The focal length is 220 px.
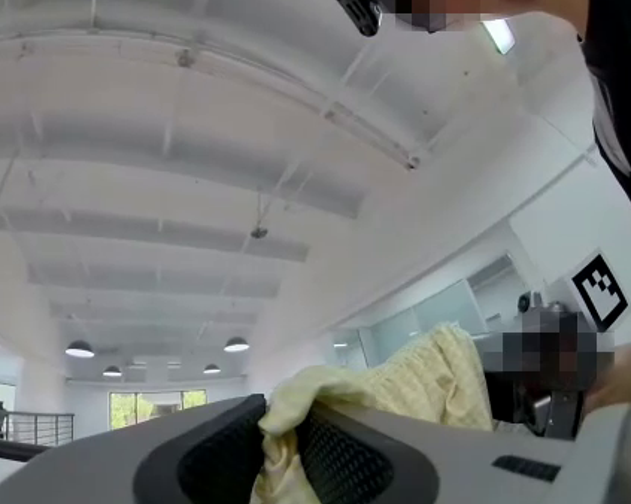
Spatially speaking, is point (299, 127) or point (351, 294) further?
point (351, 294)

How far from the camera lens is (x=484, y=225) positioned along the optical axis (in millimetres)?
2350

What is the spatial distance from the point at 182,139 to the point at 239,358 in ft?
22.359

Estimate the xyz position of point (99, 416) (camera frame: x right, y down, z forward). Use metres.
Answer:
(-6.844, 5.181, 4.029)

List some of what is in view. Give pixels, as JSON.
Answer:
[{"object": "yellow cloth", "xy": [296, 495]}]

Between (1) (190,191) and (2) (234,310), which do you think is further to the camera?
(2) (234,310)

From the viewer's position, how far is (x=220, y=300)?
5168mm

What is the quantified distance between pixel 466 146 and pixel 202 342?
8.030m

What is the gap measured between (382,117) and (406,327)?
446.4 centimetres

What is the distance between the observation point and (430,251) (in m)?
2.880

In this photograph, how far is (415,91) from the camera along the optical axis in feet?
7.432

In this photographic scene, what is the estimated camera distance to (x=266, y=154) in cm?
273.6

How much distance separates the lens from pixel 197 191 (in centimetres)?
291.0

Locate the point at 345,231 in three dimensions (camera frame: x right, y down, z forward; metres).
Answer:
(0.556, -0.377, 4.228)

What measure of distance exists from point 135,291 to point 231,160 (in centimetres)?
348.1

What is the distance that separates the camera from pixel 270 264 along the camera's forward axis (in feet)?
15.774

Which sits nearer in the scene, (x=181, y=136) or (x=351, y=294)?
(x=181, y=136)

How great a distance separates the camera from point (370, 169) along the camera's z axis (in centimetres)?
334.3
